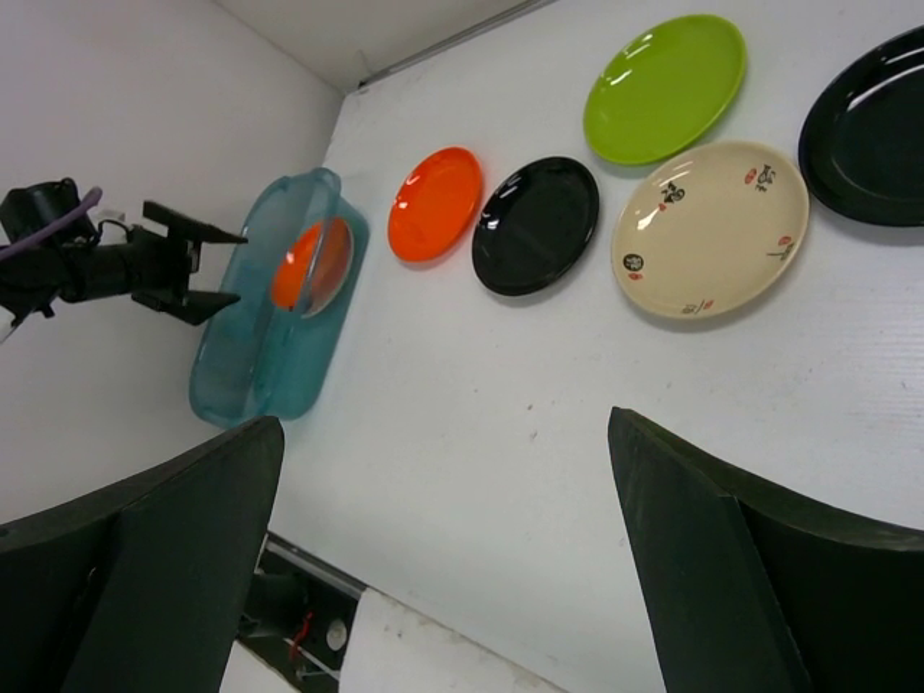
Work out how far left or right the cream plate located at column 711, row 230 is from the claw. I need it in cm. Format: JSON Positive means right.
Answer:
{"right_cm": 20.1}
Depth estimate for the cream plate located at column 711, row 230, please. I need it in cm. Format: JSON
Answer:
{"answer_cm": 44.9}
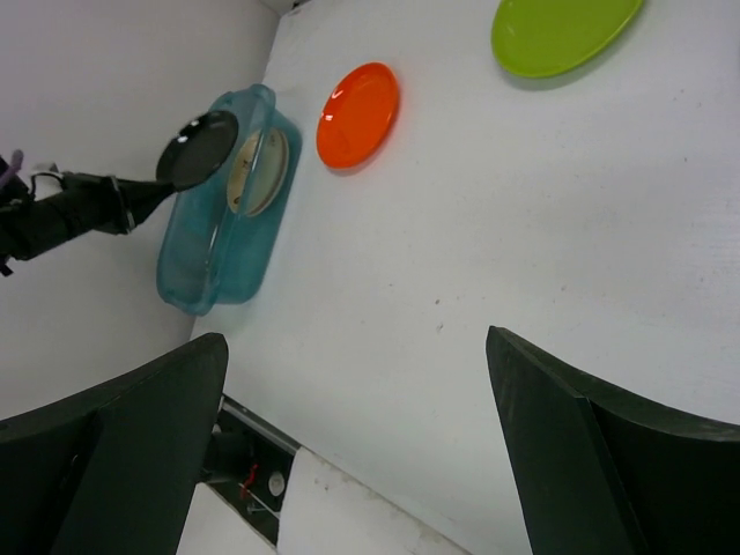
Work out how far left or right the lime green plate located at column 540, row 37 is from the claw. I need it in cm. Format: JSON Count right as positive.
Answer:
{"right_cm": 17.2}
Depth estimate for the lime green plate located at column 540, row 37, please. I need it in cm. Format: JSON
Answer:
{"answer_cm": 44.3}
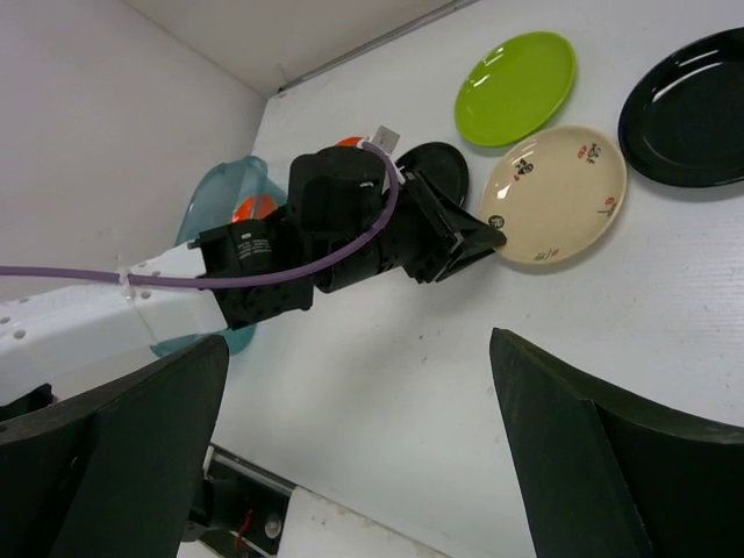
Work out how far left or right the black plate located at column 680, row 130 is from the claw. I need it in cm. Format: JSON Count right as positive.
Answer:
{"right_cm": 27.9}
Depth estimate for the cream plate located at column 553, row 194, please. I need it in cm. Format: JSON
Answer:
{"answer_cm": 47.0}
